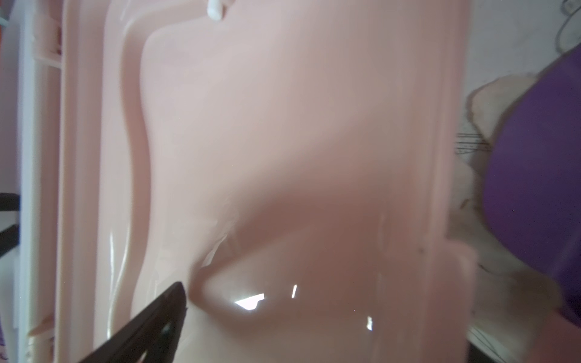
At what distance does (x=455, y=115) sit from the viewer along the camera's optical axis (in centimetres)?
10.9

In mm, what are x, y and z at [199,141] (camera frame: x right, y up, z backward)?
(-41, 16, -98)

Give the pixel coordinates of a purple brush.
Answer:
(540, 173)

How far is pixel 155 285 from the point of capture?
11.0cm

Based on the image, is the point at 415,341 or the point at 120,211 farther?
the point at 120,211

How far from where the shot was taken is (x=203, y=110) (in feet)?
0.318

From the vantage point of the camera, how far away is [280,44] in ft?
0.288

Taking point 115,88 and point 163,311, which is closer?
point 163,311

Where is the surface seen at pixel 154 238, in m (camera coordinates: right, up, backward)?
(-0.071, -0.031, -0.111)

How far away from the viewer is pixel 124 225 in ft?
0.356

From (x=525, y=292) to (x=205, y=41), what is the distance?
18.7 centimetres

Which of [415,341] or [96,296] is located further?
[96,296]

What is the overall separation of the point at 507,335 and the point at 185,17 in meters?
0.211

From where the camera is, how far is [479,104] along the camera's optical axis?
0.352 feet

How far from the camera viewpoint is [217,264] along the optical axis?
104mm

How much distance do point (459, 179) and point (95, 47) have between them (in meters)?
0.196

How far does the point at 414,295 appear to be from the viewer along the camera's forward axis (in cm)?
9.3
